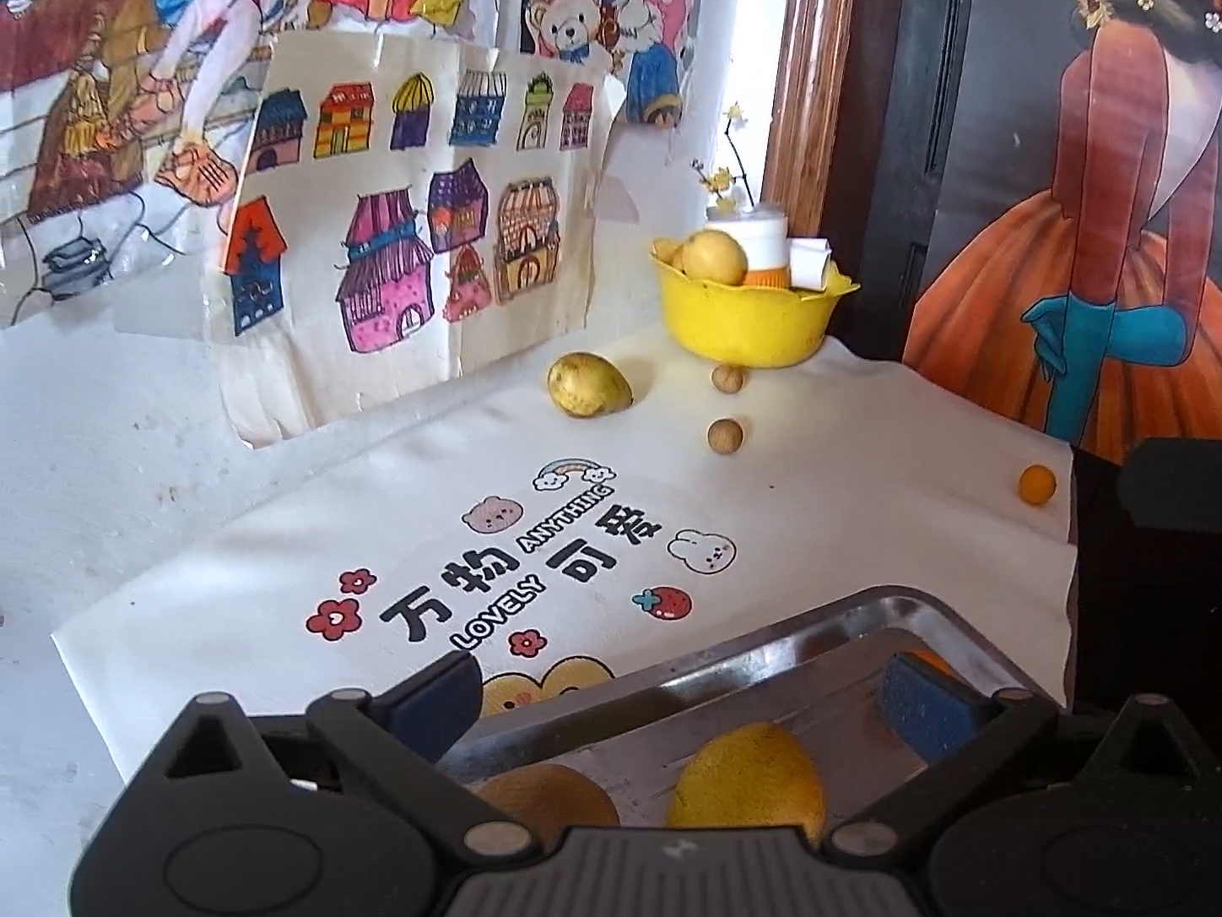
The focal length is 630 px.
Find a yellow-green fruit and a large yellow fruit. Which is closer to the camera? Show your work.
Yellow-green fruit: pixel (587, 385), depth ≈ 47.6 cm
Large yellow fruit: pixel (748, 778), depth ≈ 20.3 cm
Compare the depths: 20.3 < 47.6
Closer: large yellow fruit
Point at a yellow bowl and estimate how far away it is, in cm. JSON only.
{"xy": [743, 326], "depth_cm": 57.0}
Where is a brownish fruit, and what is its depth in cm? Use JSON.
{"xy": [549, 799], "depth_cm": 18.9}
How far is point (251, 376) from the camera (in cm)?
31.4
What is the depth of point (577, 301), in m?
0.582
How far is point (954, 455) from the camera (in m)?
0.533
